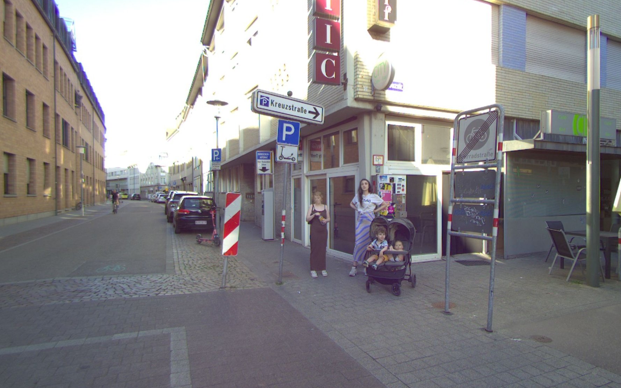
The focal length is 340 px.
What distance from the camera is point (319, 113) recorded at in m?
6.46

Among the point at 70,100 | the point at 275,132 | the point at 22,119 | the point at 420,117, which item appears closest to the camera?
the point at 275,132

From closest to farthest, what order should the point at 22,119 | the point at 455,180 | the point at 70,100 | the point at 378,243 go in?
the point at 455,180 → the point at 378,243 → the point at 22,119 → the point at 70,100

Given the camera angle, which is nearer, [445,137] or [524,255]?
[445,137]

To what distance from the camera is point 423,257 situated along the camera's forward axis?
24.9 ft

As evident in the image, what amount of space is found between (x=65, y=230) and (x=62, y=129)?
20289mm

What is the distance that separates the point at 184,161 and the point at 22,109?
3210 centimetres

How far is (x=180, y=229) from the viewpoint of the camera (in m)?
14.6

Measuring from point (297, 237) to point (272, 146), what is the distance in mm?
4821

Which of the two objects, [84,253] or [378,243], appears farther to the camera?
[84,253]

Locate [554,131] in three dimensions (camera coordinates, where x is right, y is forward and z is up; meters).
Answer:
(5.51, 7.60, 1.36)

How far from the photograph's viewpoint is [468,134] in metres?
4.35

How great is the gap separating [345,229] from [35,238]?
1095 cm

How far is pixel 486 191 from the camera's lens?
8.42 metres

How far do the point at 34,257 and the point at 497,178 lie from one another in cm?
1079

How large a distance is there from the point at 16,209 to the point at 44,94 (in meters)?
8.79

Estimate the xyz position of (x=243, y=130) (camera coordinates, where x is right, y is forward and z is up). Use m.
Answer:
(-2.96, 15.44, 2.73)

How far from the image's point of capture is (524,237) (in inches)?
329

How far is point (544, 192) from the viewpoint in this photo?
865cm

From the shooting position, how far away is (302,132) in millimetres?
9903

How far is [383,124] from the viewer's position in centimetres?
729

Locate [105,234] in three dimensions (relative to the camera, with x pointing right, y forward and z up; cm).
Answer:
(-708, 1213, -136)

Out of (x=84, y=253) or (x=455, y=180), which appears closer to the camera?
(x=455, y=180)
